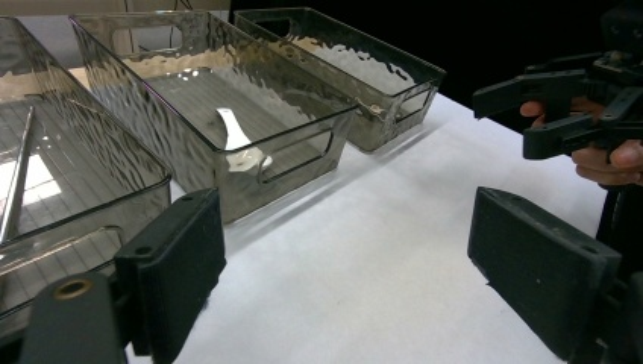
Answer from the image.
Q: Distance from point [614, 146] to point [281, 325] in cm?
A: A straight line from point [281, 325] to point [614, 146] would be 26.8 cm long.
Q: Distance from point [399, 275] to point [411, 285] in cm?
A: A straight line from point [411, 285] to point [399, 275] would be 1.2 cm long.
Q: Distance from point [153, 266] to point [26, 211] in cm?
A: A straight line from point [26, 211] to point [153, 266] would be 24.5 cm long.
